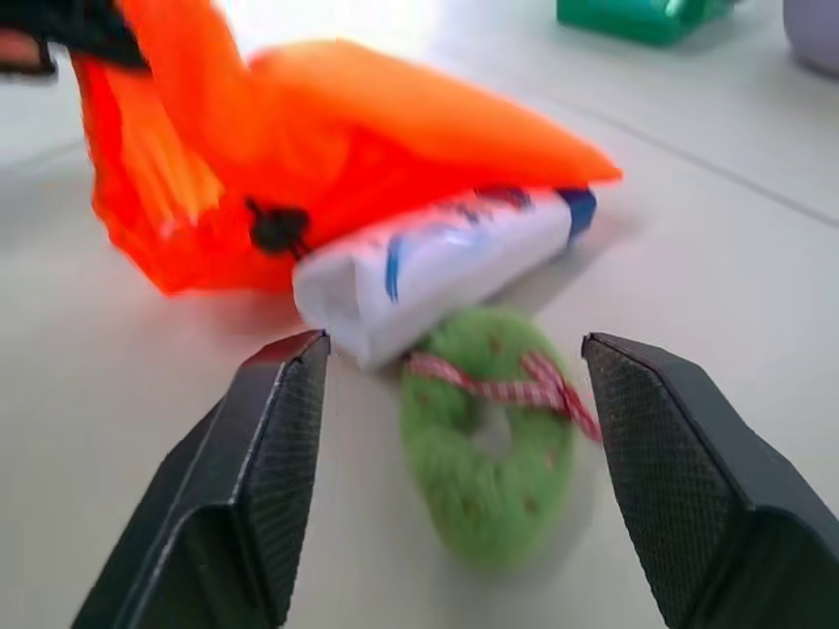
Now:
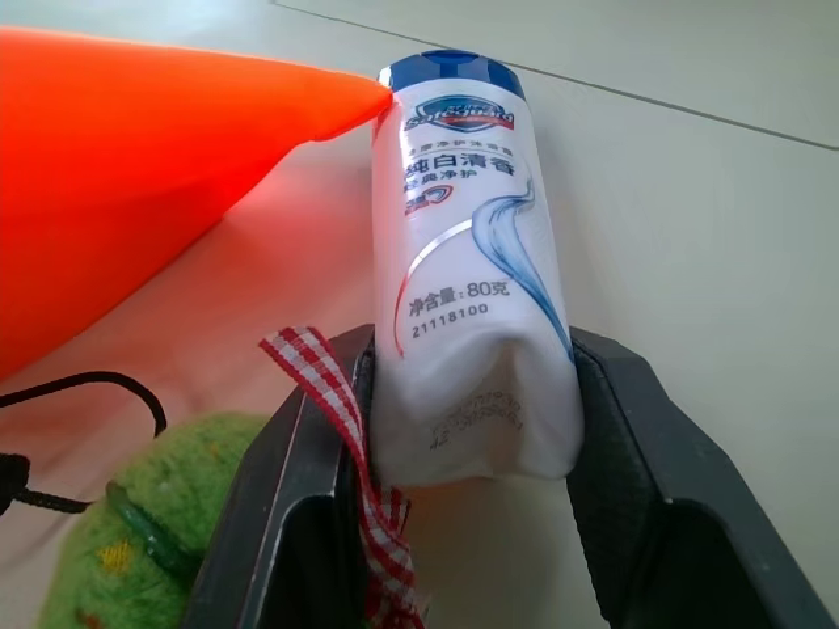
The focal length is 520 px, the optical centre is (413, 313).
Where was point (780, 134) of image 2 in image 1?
out of view
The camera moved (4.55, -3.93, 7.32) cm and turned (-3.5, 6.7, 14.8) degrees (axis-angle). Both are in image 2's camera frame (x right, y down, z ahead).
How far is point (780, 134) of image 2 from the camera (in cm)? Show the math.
In image 1: out of view, so can't triangulate
Depth by eye ~ 15.7 cm
